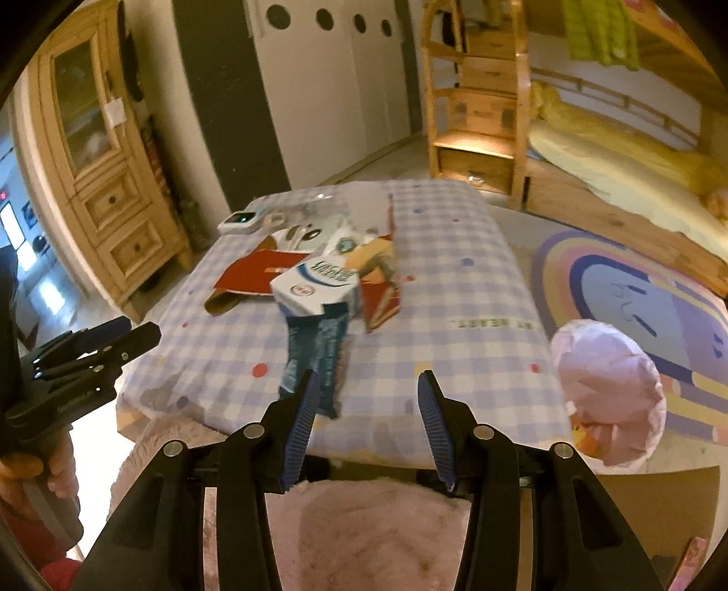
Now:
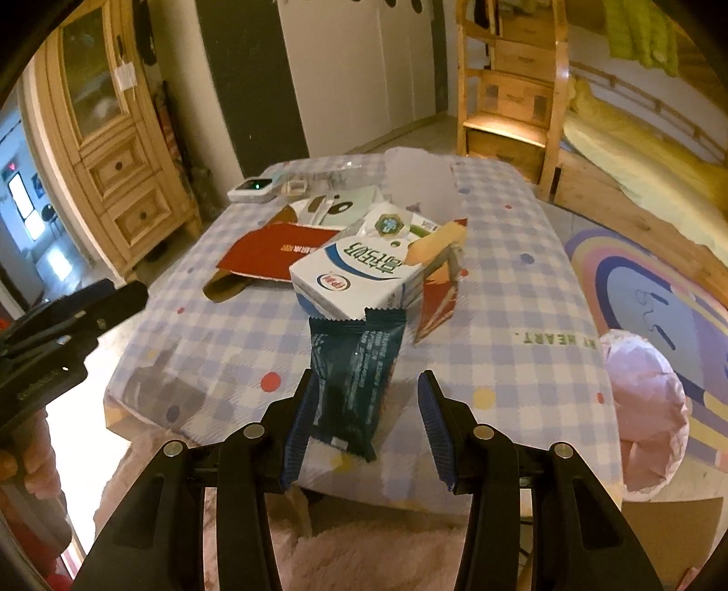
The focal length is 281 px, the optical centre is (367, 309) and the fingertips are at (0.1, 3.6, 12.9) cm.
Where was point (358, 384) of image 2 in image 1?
[320, 358]
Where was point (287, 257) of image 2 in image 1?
[270, 276]
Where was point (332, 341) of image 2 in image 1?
[301, 331]
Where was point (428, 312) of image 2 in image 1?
[370, 306]
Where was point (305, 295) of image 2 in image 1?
[283, 302]
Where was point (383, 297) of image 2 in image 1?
[338, 298]
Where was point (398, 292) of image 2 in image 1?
[351, 295]
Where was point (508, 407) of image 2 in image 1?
[442, 376]
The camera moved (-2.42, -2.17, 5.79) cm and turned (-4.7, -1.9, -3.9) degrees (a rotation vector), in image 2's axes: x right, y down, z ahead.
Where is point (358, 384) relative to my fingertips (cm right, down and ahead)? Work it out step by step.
In image 1: (320, 358)
Lens distortion: small
With the camera's turn undone = (320, 358) rotated by (4.7, 1.9, 3.9) degrees = (328, 331)
Parallax in y = 331 - 384 = -53 px
Pixels from centre = 331 - 309 = 22 px
Depth = (focal length * move down - pixels from centre * move ahead) / parallax = (281 * (-2.17) - 22 * 5.79) / (-53) = (-609.77 - 127.38) / (-53) = -737.15 / (-53) = 13.9 cm
Right of the camera = (x - centre x) * depth / focal length = (358 - 367) * 13.9 / 281 = -0.4 cm
Down from the camera = (y - centre y) * depth / focal length = (384 - 309) * 13.9 / 281 = 3.7 cm
Offset = (right, down, depth) - fingertips = (-0.4, 3.7, 13.9) - (0.1, 3.6, 12.9) = (-0.5, 0.1, 1.0) cm
If I closed now, would that point be between the fingertips? maybe
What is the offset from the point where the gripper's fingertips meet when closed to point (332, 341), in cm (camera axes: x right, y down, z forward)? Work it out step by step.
In image 1: (301, 331)
Lens distortion: small
With the camera's turn undone = (301, 331) rotated by (4.7, 1.9, 3.9) degrees = (310, 304)
Parallax in y = 304 - 341 = -37 px
Pixels from centre = 304 - 309 = -5 px
Depth = (focal length * move down - pixels from centre * move ahead) / parallax = (281 * (-2.17) - (-5) * 5.79) / (-37) = (-609.77 - (-28.95)) / (-37) = -580.82 / (-37) = 15.7 cm
Right of the camera = (x - centre x) * depth / focal length = (332 - 367) * 15.7 / 281 = -2.0 cm
Down from the camera = (y - centre y) * depth / focal length = (341 - 309) * 15.7 / 281 = 1.8 cm
Offset = (right, down, depth) - fingertips = (-2.0, 1.8, 15.7) - (0.1, 3.6, 12.9) = (-2.1, -1.8, 2.8) cm
If I closed now, would that point be between the fingertips? no
